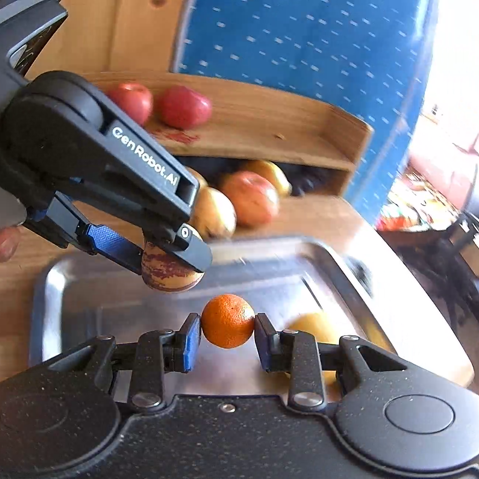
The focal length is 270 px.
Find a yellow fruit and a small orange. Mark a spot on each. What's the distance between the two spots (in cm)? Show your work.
Yellow fruit: at (213, 217), depth ≈ 26.3 cm
Small orange: at (227, 320), depth ≈ 12.7 cm
Offset across the image ≈ 6.8 cm
Depth offset = 26.3 - 12.7 = 13.6 cm
Distance = √(offset across the image² + depth offset²) = √(6.8² + 13.6²) = 15.2 cm
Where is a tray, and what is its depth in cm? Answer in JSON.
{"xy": [86, 296], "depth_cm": 20.6}
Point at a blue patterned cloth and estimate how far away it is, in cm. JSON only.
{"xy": [360, 57], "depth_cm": 34.6}
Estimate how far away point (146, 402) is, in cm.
5.4
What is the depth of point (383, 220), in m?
1.20
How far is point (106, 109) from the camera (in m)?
0.08
